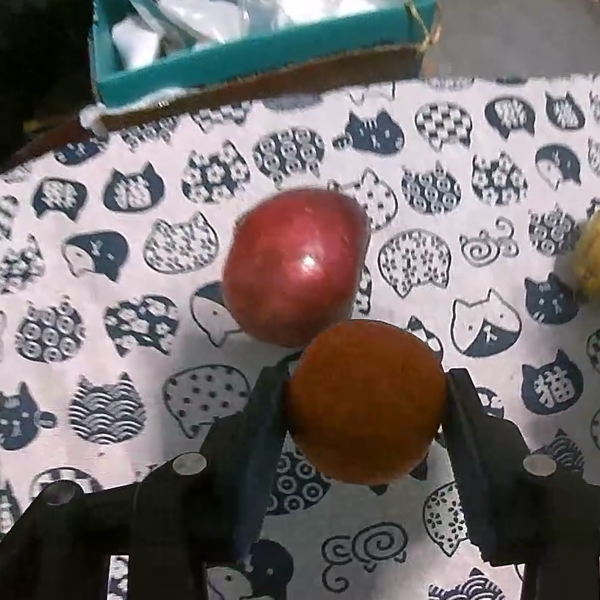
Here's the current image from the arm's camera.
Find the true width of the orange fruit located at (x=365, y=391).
I'd say 1.5in.
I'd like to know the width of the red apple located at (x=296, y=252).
It's about 2.2in across.
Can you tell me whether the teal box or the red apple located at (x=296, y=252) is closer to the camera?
I'd say the red apple.
